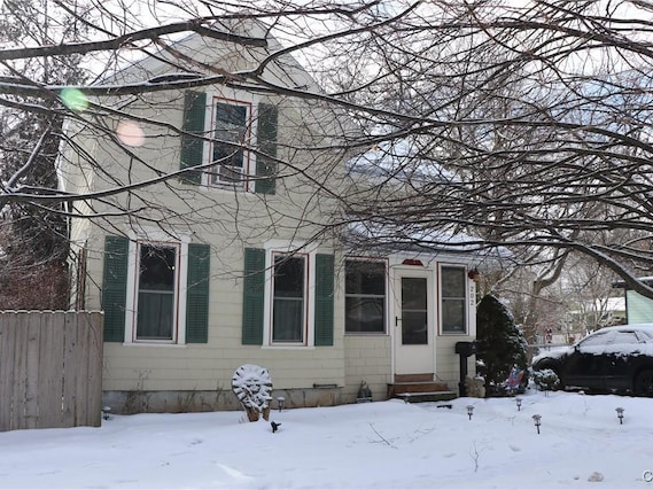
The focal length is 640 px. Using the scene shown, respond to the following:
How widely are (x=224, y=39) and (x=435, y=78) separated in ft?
6.58

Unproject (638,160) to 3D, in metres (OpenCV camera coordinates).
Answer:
(2.57, -0.70, 5.26)

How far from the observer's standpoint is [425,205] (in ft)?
19.5

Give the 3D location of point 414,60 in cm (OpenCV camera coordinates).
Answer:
(73, -152, 525)

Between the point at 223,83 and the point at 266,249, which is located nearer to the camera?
the point at 223,83

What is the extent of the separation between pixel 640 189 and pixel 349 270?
21.2 ft

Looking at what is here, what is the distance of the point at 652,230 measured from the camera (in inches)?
239

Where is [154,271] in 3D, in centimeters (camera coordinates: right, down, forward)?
(-280, 43, 1033)

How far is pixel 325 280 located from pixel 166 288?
2809 millimetres

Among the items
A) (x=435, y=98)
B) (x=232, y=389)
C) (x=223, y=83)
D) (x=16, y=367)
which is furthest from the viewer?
(x=232, y=389)

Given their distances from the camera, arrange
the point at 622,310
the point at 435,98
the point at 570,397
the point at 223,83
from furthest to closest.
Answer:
1. the point at 622,310
2. the point at 570,397
3. the point at 435,98
4. the point at 223,83

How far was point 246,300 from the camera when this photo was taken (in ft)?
35.3

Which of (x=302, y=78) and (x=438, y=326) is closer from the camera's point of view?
(x=302, y=78)

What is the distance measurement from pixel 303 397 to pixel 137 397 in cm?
282

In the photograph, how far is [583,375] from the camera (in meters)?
14.5

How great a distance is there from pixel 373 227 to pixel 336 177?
30.9 inches

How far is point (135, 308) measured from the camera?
10.1 meters

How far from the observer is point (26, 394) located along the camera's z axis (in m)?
8.40

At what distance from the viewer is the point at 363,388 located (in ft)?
38.5

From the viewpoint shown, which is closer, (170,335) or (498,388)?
(170,335)

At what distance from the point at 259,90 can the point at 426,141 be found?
96.8 inches

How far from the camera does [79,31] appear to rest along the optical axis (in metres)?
5.02

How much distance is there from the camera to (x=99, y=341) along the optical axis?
8.87 metres
